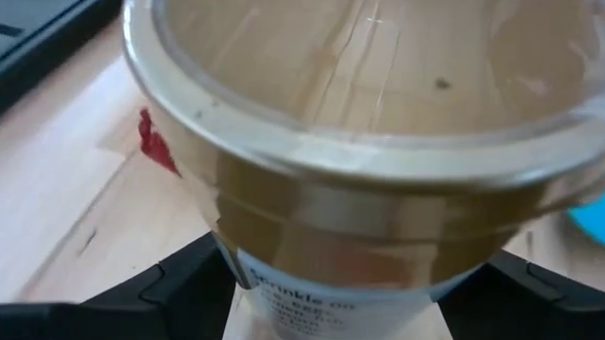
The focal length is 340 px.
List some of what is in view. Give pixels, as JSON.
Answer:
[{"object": "clear lidded cup", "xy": [374, 124]}]

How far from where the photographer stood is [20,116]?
0.207m

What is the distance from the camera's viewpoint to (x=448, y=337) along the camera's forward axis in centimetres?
13.2

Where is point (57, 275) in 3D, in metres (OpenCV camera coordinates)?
(-0.109, 0.047, 0.147)

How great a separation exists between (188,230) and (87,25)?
20.4 cm

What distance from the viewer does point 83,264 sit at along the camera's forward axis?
0.150 meters

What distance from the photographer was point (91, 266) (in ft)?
0.490

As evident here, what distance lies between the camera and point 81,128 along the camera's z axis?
20.1cm

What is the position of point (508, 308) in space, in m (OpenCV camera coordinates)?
(0.042, 0.028, 0.066)

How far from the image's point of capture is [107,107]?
211mm

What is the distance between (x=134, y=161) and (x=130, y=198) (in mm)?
25

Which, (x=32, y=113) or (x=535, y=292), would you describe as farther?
(x=32, y=113)

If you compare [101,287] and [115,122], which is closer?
[101,287]

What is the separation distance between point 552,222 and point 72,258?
0.230 meters

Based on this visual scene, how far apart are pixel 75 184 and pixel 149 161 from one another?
3.8cm

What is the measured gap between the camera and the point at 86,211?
166 mm

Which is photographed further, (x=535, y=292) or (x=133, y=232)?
(x=133, y=232)

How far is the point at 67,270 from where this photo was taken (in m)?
0.148
